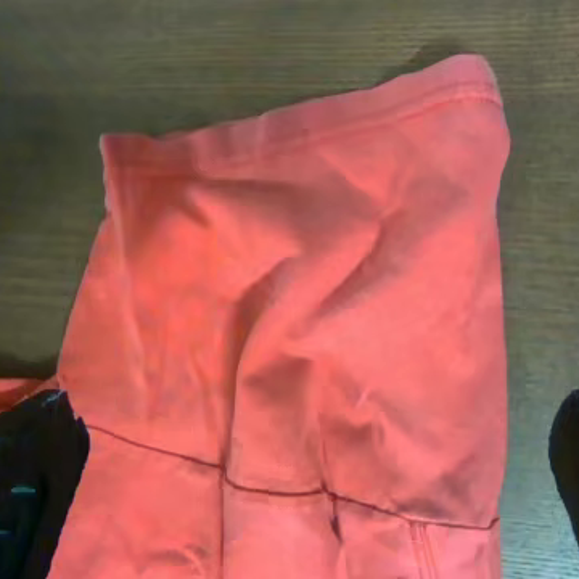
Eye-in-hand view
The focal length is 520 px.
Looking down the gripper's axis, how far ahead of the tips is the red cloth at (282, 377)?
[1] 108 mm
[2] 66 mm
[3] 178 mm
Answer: [1]
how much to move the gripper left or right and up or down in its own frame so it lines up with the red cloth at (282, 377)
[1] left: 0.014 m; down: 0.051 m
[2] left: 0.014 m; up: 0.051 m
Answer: [1]
